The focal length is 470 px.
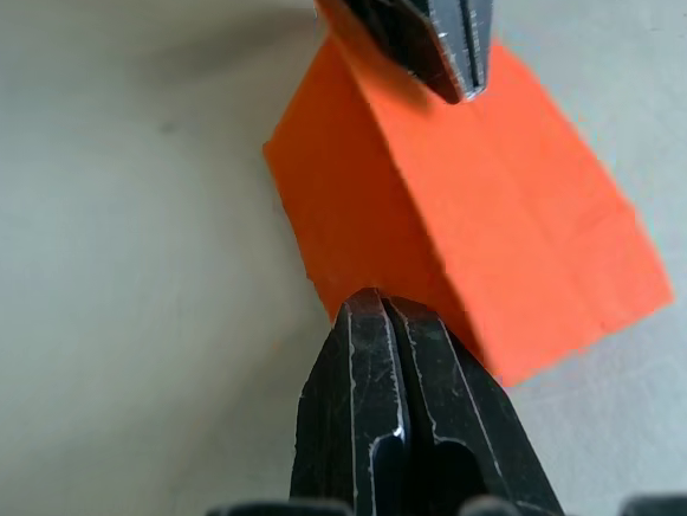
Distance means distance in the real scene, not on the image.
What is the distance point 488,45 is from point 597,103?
6.0 cm

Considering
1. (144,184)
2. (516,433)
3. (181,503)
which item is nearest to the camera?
(516,433)

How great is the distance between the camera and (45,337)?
3.96 inches

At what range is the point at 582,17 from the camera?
14.3 centimetres

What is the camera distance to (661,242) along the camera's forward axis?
11.7cm

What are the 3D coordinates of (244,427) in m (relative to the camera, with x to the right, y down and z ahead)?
(-0.021, 0.035, 0.097)

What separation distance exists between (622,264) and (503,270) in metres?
0.036

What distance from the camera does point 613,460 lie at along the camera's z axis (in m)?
0.099

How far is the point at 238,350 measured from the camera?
0.102m

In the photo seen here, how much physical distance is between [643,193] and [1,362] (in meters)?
0.161

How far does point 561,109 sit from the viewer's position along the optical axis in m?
0.127

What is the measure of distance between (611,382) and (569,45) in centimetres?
10.0

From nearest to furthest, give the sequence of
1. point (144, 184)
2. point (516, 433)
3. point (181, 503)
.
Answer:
point (516, 433)
point (181, 503)
point (144, 184)

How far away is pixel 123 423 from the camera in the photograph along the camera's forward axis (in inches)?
3.76

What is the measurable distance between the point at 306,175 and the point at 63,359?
6.7cm

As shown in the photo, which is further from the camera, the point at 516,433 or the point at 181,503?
the point at 181,503

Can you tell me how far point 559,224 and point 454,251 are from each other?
0.029 metres

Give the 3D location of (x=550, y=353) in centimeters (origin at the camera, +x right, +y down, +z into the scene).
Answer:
(4.0, 1.8, 8.8)

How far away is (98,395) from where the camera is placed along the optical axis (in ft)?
0.318

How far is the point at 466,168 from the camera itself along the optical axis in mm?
95

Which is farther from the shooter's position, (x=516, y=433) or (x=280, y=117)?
(x=280, y=117)

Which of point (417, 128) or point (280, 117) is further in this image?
point (280, 117)

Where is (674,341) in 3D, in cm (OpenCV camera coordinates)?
(8.0, 2.0, 10.9)
